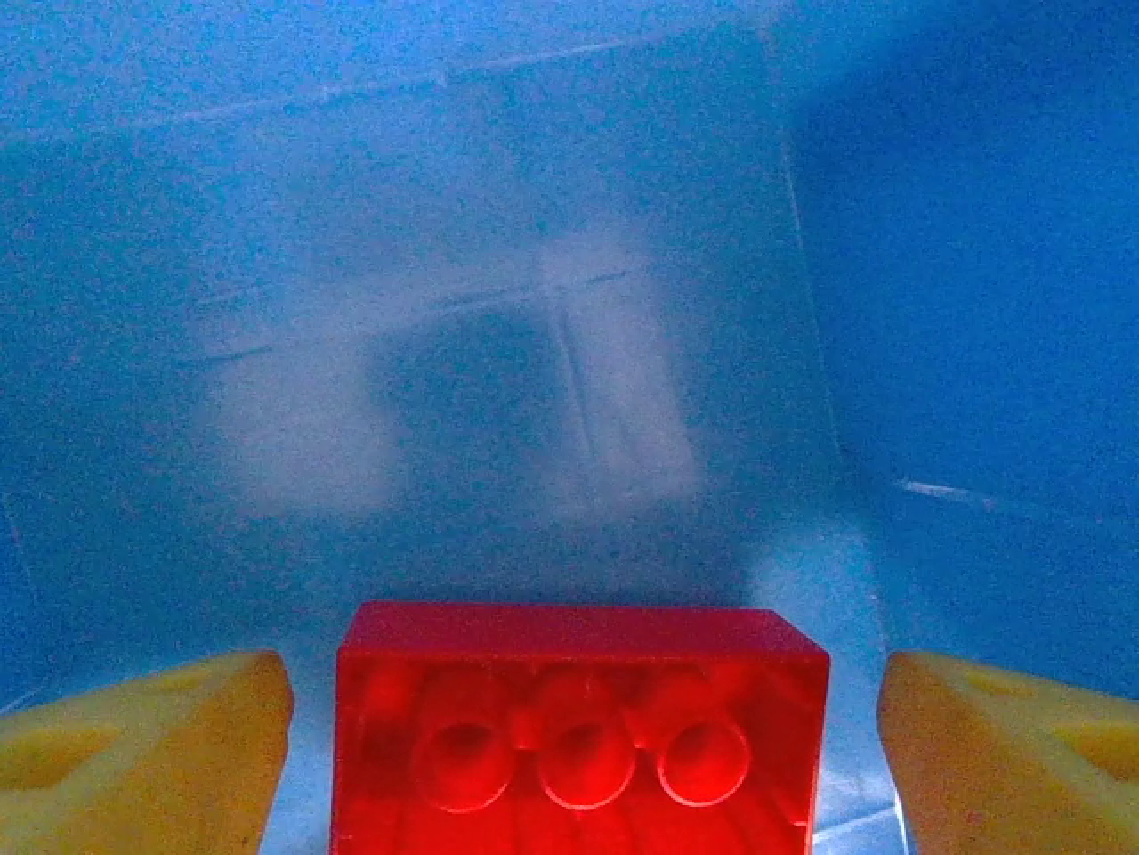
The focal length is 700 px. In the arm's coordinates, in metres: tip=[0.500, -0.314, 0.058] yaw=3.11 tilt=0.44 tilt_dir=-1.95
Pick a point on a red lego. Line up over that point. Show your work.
Red lego: pixel (504, 729)
Going straight down, the gripper lands at: (587, 691)
Offset right in the picture ≈ -0.011 m
Offset up in the picture ≈ -0.005 m
Picture right, in the arm's axes = (cos(yaw), sin(yaw)) = (cos(3.11), sin(3.11)) = (-1.000, 0.032)
Picture up, in the arm's axes = (-sin(yaw), cos(yaw)) = (-0.032, -1.000)
Move = offset right · picture right + offset up · picture up = -0.011 · (-1.000, 0.032) + (-0.005) · (-0.032, -1.000) = (0.011, 0.005) m
Target = tip + move = (0.500, -0.314) + (0.011, 0.005) = (0.511, -0.309) m
Length of the move = √(0.011² + 0.005²) = 0.012 m
Lined up to begin with (within 0.02 m)? 0.012 < 0.02, so yes
